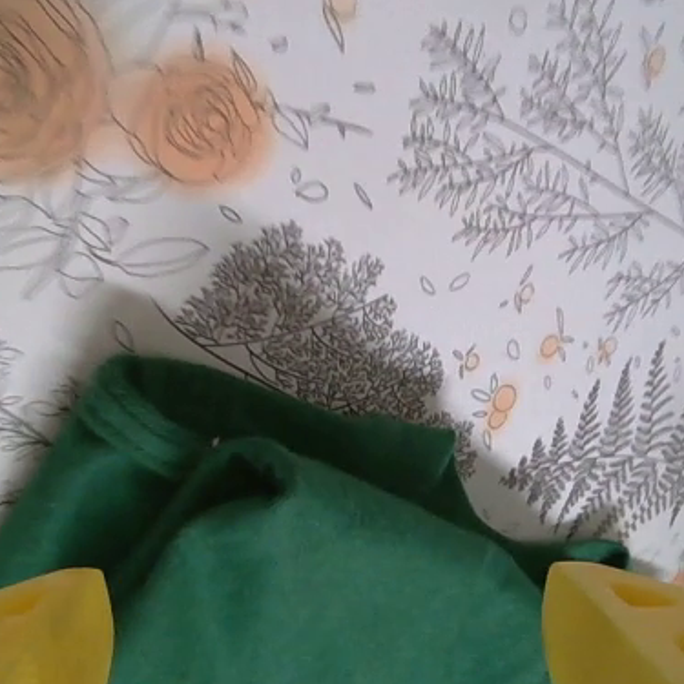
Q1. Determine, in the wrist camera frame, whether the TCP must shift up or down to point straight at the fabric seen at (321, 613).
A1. down

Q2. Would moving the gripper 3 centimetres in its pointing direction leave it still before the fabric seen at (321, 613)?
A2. yep

